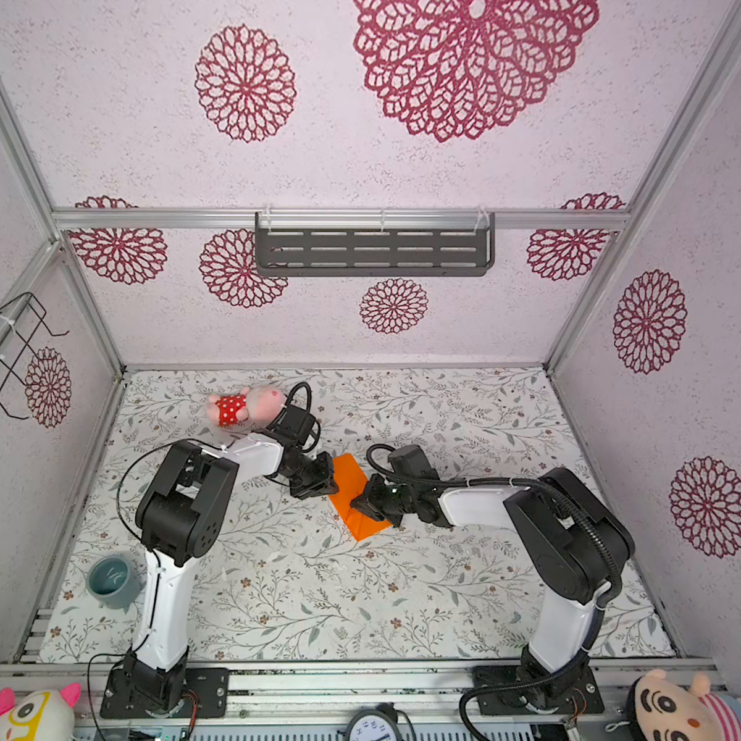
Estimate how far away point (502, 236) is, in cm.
97.3
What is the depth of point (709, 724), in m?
0.652
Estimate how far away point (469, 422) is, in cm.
112.9
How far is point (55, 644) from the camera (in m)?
0.808
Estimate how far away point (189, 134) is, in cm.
84.0
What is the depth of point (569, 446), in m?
1.083
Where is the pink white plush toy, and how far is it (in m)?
(44, 715), 0.672 m
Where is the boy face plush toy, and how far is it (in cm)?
(661, 707), 66.8 cm
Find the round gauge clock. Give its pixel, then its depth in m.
(381, 723), 0.703 m
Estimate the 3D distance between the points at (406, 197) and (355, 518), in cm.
66.4
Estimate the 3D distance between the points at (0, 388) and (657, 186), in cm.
124.8
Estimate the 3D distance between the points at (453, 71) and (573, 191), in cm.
35.6
